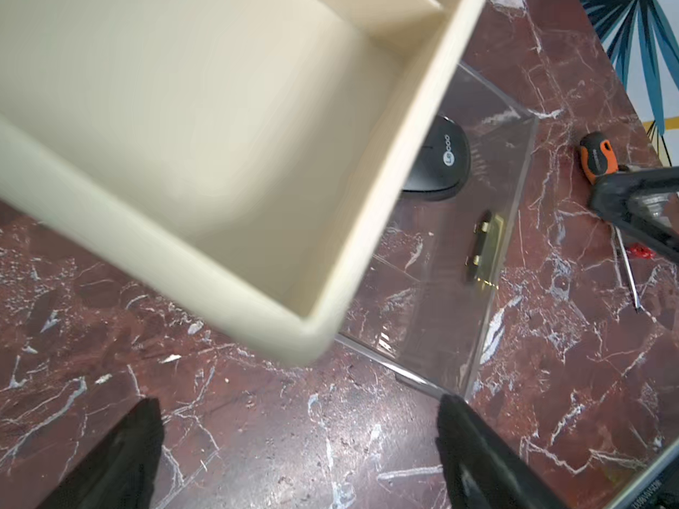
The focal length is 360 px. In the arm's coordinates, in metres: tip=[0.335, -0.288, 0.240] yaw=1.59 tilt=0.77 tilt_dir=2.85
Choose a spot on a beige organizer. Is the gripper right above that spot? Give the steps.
Beige organizer: at (175, 59)
Spot straight below the gripper: (223, 341)
Offset right in the image ≈ -0.037 m
Offset up in the image ≈ 0.087 m
Image right, in the arm's axes = (cos(yaw), sin(yaw)) = (cos(1.59), sin(1.59)) = (-0.019, 1.000)
Image up, in the arm's axes = (-sin(yaw), cos(yaw)) = (-1.000, -0.019)
Move = offset right × image right + offset up × image up = -0.037 × (-0.019, 1.000) + 0.087 × (-1.000, -0.019) = (-0.086, -0.039) m
New position = tip + move = (0.335, -0.288) + (-0.086, -0.039) = (0.249, -0.327) m
Length of the move = √((-0.086)² + (-0.039)²) = 0.094 m
Lined up (within 0.02 m)? 0.094 ≥ 0.02, so no
